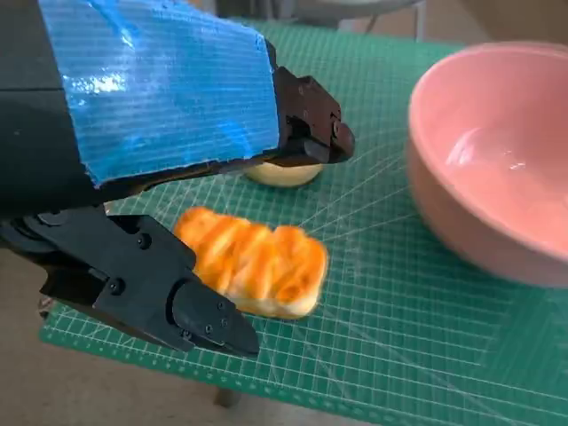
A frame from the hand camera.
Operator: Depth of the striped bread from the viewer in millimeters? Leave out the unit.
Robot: 231
